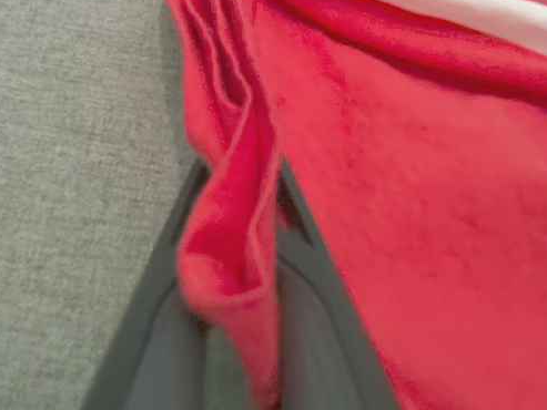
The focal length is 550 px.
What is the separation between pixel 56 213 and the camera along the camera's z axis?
0.116 m

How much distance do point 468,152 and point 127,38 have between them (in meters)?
0.094

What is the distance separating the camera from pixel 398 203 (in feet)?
0.402

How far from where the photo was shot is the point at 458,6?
5.61 inches

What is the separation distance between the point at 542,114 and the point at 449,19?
0.035 metres

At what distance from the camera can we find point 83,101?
131 mm

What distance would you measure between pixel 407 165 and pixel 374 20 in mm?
44

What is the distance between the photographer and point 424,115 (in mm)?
136

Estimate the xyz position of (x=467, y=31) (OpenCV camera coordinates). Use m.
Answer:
(0.053, -0.047, 0.146)

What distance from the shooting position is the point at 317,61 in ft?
0.459

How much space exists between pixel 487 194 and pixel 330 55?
0.169 ft

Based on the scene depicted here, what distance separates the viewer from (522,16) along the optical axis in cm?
14.4

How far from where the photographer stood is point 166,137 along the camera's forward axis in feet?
0.430

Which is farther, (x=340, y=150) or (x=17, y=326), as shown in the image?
(x=340, y=150)

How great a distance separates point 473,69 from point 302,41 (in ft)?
0.148

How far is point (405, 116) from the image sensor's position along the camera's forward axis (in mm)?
135

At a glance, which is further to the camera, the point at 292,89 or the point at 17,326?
the point at 292,89

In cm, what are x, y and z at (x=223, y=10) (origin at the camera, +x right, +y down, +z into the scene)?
(-1.1, -4.8, 12.6)

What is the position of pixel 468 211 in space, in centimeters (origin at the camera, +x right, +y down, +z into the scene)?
(4.3, 0.1, 12.3)

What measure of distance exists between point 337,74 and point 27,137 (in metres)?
0.079
